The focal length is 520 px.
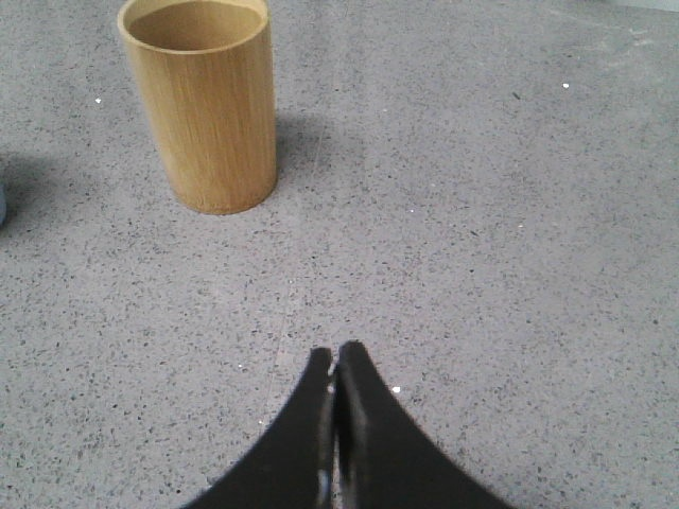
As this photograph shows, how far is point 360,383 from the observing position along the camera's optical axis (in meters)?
0.094

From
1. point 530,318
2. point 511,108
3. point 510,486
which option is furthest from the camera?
point 511,108

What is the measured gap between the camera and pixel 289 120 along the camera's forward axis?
17.28 inches

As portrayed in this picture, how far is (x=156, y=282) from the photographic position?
13.17 inches

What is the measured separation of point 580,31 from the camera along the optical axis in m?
0.545

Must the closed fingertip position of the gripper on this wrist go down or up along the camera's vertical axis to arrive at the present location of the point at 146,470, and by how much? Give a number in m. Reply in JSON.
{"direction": "down", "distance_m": 0.084}

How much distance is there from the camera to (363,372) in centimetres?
9.9

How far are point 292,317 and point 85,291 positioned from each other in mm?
130

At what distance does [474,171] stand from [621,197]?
111 millimetres

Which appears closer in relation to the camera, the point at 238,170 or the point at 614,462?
the point at 614,462

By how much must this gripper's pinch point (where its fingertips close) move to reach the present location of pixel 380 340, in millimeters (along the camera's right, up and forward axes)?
(24, -28, 201)

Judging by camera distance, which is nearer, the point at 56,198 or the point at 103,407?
the point at 103,407

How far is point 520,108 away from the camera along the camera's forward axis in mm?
463

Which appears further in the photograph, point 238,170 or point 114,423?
point 238,170

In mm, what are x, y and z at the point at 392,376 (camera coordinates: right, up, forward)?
(33, -78, 304)

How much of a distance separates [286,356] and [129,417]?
9.0cm

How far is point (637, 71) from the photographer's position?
50.6 cm

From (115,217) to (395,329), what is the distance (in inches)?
8.14

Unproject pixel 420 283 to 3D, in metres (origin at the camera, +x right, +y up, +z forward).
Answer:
(0.056, -0.027, 0.345)

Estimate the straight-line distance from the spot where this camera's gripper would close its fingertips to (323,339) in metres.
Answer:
0.202

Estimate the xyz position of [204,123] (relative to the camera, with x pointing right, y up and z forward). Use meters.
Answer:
(-0.076, 0.069, 0.304)

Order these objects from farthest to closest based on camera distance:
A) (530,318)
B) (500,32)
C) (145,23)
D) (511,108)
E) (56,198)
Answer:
1. (500,32)
2. (511,108)
3. (56,198)
4. (530,318)
5. (145,23)

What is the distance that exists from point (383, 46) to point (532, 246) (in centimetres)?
25.9

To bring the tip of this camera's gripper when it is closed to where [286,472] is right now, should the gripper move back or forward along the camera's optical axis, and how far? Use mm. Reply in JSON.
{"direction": "back", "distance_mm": 48}

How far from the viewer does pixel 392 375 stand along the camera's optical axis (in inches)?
11.99

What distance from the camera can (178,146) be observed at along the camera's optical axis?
12.48 inches

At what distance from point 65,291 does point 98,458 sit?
0.359ft
